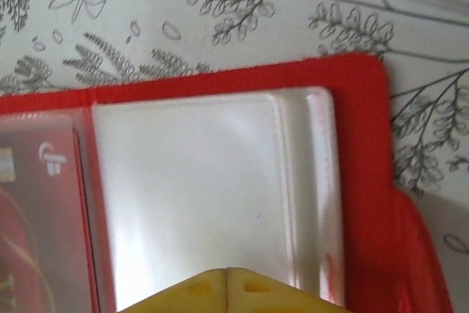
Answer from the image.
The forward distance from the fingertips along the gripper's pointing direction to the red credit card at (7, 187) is 3.6 cm.
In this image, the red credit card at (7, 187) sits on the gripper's left.
